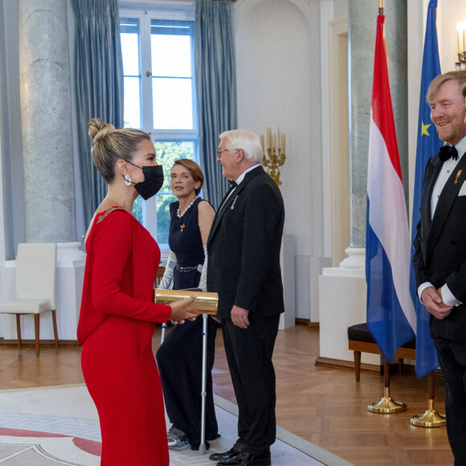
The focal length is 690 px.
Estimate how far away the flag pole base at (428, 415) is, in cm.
410.9
